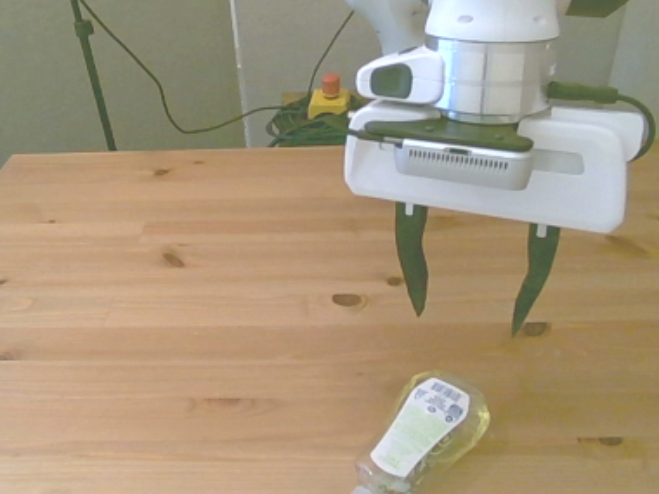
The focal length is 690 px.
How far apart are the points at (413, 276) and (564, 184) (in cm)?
13.7
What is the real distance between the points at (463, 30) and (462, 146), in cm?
8.7
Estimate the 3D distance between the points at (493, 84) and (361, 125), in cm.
10.5
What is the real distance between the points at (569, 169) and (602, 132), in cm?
3.2
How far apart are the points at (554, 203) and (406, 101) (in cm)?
12.0
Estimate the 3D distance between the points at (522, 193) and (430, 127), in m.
0.077
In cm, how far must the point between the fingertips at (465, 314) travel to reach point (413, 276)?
5.1
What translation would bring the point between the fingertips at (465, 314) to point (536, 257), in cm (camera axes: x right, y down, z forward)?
3.9, -4.9, -5.1
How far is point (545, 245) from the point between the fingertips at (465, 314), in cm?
9.2
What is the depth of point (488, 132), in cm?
45.2
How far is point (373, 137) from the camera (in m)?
0.501
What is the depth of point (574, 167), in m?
0.450
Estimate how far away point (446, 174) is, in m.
0.486
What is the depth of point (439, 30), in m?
0.439
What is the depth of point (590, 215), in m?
0.453
